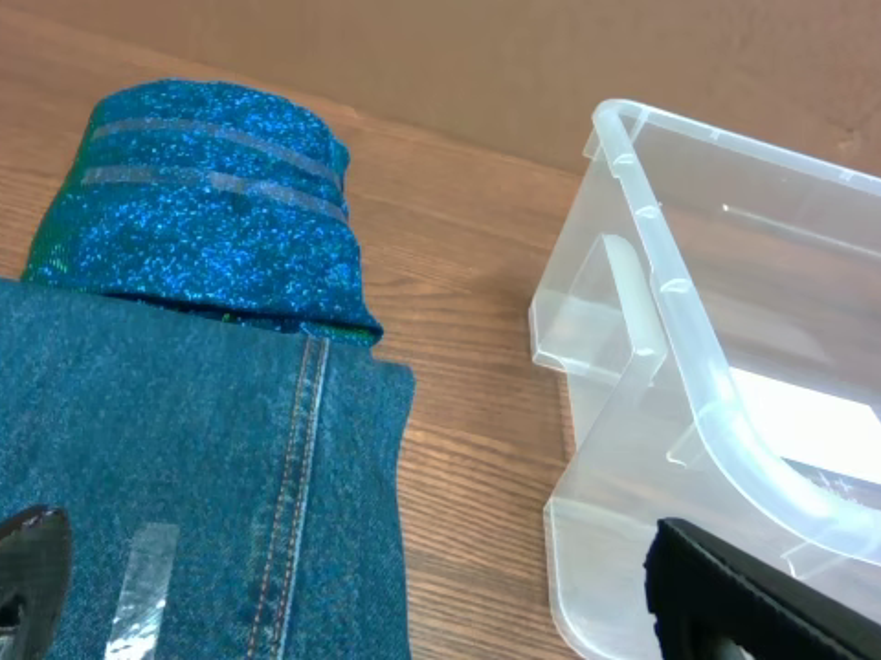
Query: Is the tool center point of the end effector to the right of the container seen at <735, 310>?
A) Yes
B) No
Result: B
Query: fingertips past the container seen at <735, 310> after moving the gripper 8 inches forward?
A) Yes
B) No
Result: B
